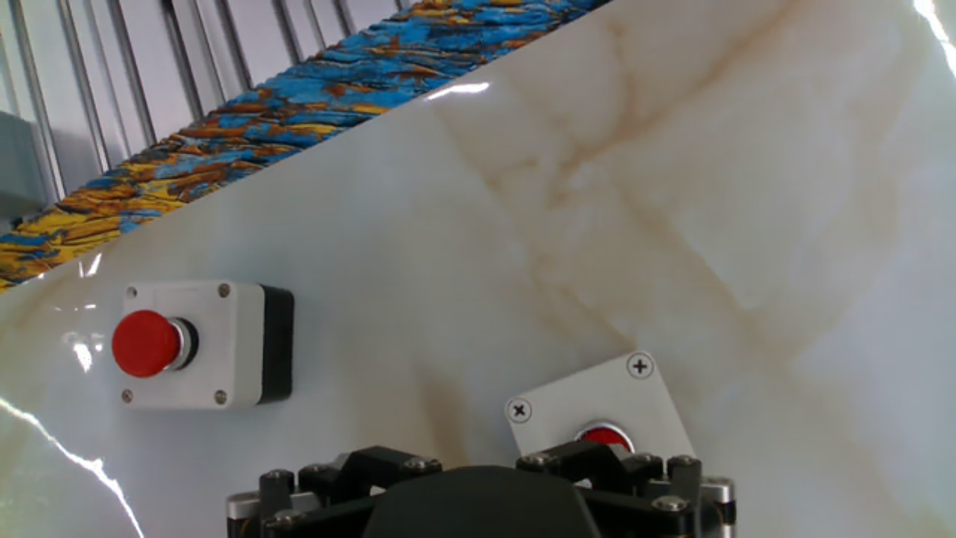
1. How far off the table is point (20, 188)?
2.0cm
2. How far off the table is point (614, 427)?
9.4cm
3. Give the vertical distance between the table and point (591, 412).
8.4cm
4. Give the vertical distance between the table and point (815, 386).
0.0cm
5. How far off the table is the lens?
40.4cm
